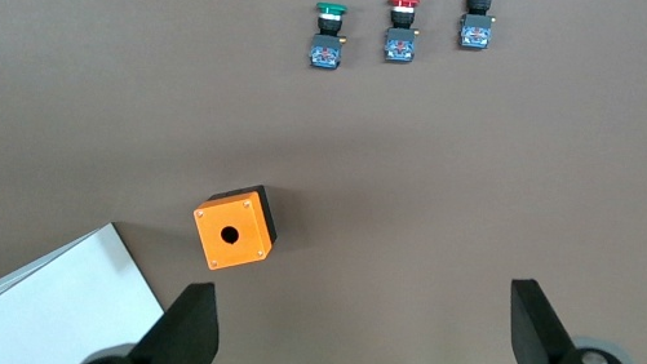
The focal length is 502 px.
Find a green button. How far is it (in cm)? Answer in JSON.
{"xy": [328, 39], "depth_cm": 60.9}
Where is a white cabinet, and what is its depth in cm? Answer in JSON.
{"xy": [72, 306], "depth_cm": 53.0}
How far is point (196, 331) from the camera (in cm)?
13.5
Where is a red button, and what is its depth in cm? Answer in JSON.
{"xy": [400, 31], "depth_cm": 60.7}
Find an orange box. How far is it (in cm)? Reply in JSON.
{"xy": [235, 229], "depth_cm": 61.2}
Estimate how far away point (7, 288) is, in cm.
49.0
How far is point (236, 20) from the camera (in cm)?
62.8
